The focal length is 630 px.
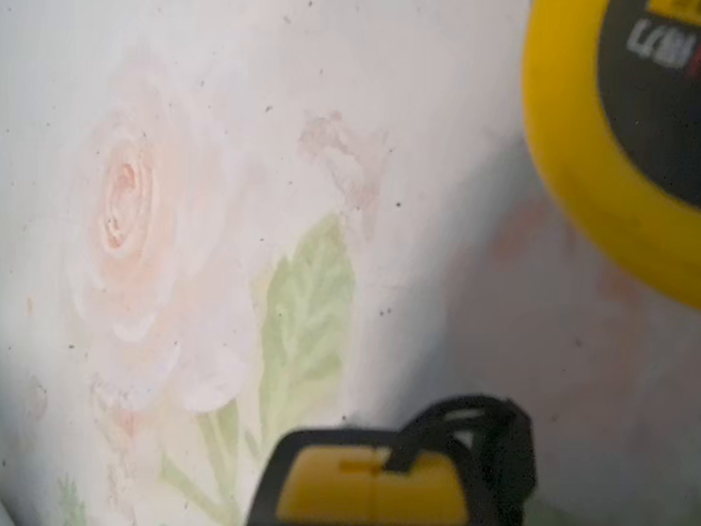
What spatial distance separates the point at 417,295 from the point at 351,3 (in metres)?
0.061

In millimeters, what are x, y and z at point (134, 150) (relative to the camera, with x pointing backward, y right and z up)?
(-203, -69, 34)

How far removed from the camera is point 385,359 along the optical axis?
0.429 feet

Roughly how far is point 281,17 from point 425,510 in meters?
0.115

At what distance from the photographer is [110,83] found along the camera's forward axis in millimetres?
214

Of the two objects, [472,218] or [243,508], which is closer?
[472,218]

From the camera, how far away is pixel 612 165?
7.0 centimetres

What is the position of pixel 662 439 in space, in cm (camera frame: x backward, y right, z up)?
(-9.3, 4.5, -2.4)

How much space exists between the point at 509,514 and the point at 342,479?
40mm

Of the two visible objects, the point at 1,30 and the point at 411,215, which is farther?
the point at 1,30

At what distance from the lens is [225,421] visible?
0.170 meters

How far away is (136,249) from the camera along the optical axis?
0.664 feet

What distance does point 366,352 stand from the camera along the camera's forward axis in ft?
0.441

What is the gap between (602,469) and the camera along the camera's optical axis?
0.327ft

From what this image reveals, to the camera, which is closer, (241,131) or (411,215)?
(411,215)

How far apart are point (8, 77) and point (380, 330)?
238 mm

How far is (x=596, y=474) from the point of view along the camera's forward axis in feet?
0.330

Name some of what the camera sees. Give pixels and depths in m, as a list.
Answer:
- black tape measure (368, 489): 0.080 m
